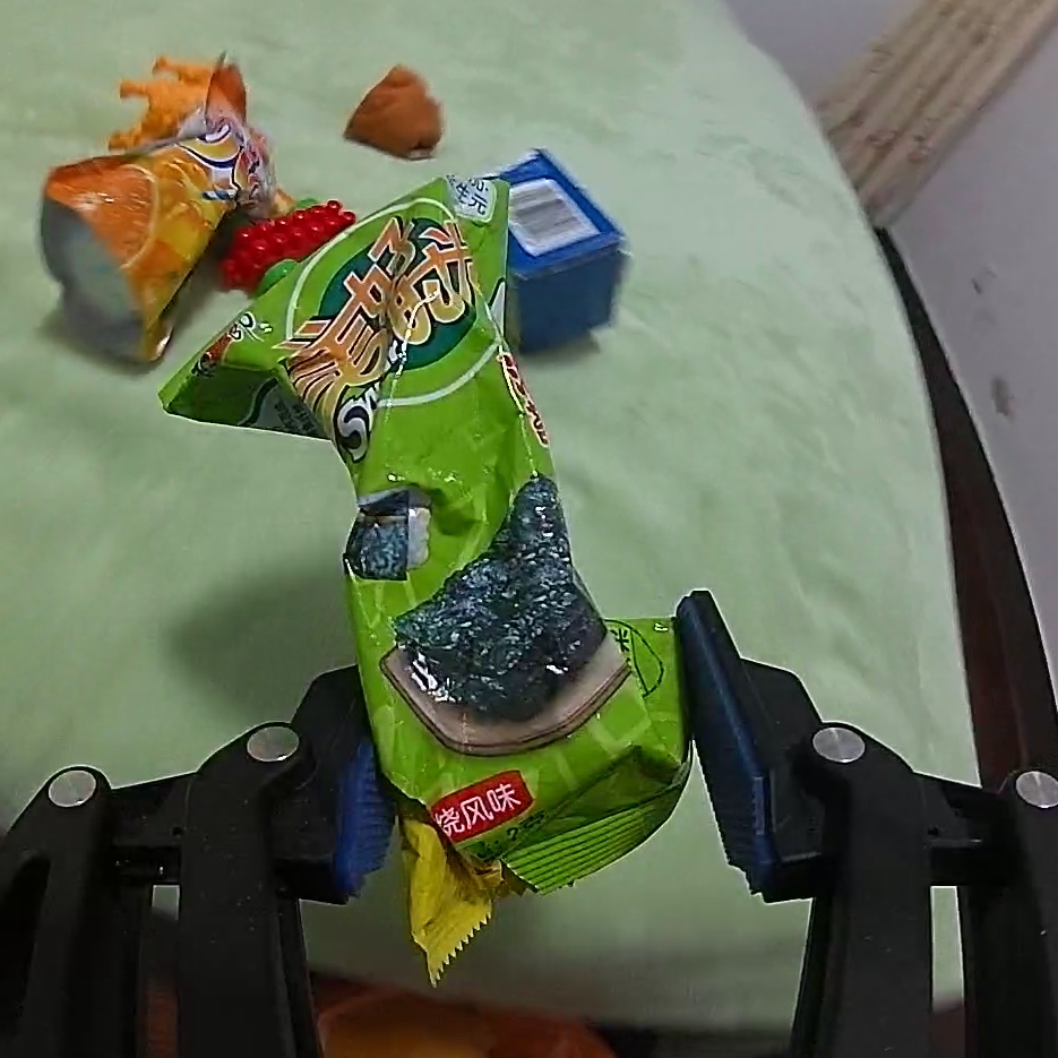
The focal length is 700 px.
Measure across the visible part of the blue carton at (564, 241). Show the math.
True size ≈ 8.0 cm
Edges: (558, 165), (572, 343)
Size in pixels = √((572 - 558)² + (343 - 165)²) = 179 px
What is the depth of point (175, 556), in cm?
18.4
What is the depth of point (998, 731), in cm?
112.2
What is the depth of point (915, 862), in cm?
5.2
